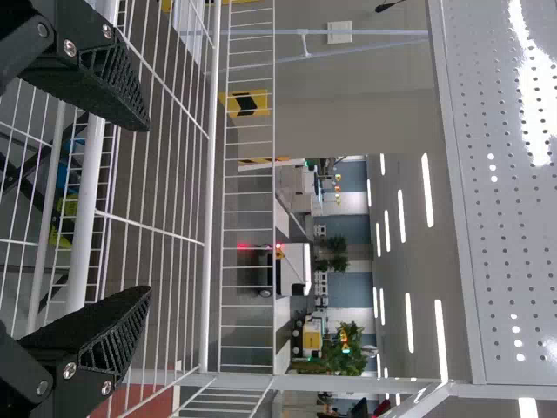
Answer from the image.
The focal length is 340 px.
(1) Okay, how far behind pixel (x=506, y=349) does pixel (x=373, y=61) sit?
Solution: Around 47.1 in
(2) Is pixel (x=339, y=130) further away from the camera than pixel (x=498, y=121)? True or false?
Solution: True
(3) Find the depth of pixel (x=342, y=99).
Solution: Around 64.4 in
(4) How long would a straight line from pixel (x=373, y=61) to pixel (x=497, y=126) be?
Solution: Around 50.4 in
